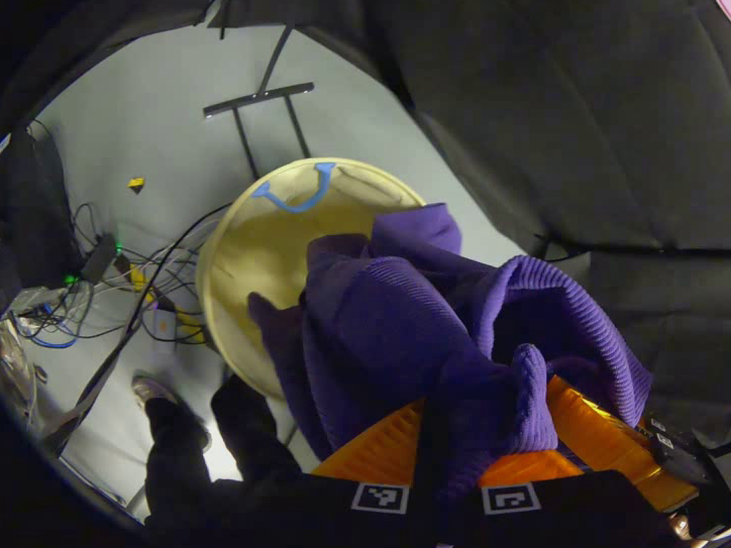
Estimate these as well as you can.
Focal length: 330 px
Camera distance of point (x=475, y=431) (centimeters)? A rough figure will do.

~9 cm

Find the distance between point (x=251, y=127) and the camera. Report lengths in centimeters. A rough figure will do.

~75 cm

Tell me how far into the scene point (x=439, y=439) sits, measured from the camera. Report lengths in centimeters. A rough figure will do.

~9 cm

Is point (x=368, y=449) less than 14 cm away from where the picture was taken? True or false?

true

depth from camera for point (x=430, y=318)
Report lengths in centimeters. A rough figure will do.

~13 cm

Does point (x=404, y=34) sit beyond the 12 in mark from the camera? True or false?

true

